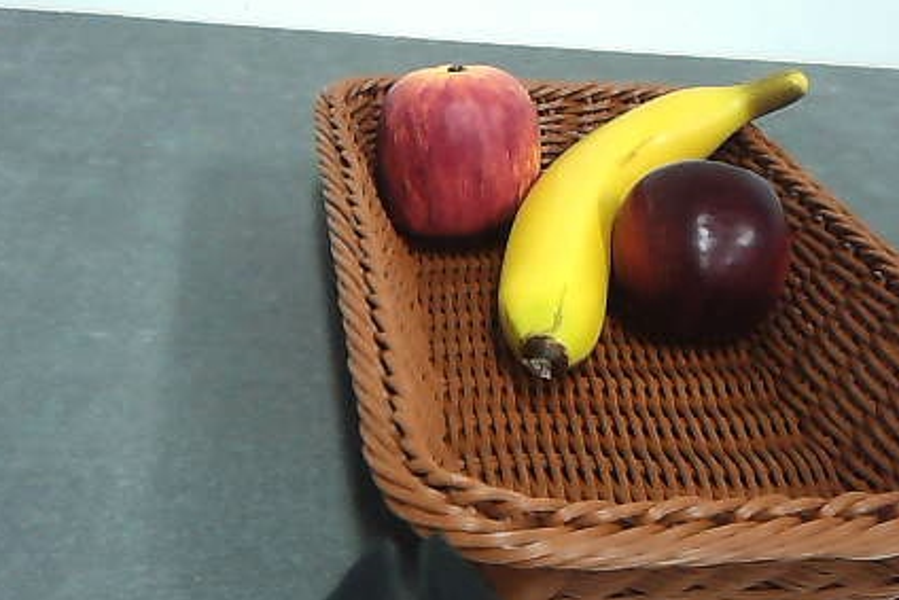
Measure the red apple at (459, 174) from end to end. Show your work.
Actual size ≈ 7.0 cm
Endpoints: (459, 64), (459, 236)
Size in the image = 236 − 64 = 172 px
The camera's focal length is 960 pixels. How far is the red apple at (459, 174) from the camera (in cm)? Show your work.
Distance = focal length × actual size ÷ size in the image = 960 × 7.0 ÷ 172 = 39.1 cm
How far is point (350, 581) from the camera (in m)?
0.109
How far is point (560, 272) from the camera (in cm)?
33.2
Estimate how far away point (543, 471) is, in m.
0.302
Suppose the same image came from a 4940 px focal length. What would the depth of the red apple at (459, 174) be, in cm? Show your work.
Distance = focal length × actual size ÷ size in the image = 4940 × 7.0 ÷ 172 = 201.0 cm
